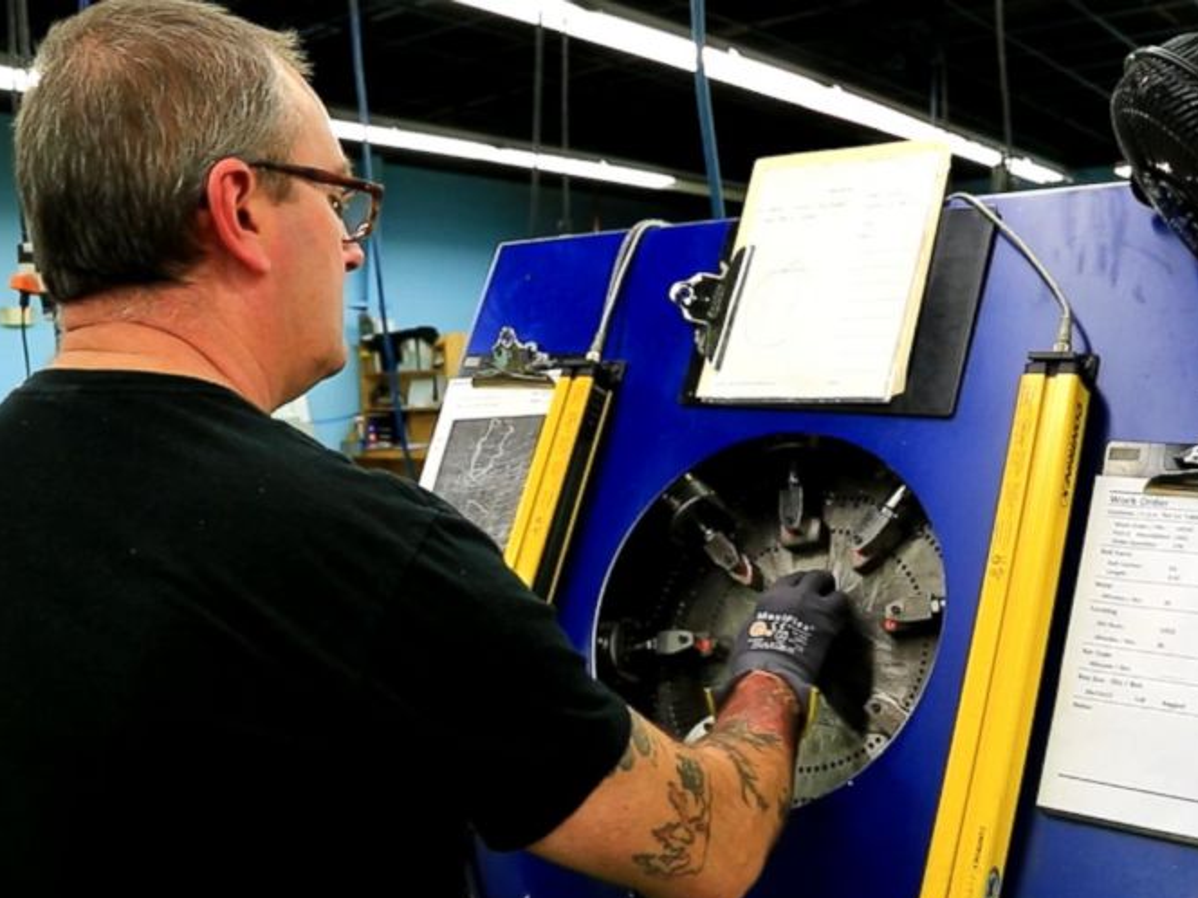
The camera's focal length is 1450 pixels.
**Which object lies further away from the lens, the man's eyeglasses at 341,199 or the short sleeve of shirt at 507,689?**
man's eyeglasses

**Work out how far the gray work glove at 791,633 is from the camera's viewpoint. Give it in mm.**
1133

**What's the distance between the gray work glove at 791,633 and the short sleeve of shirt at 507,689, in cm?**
35.5

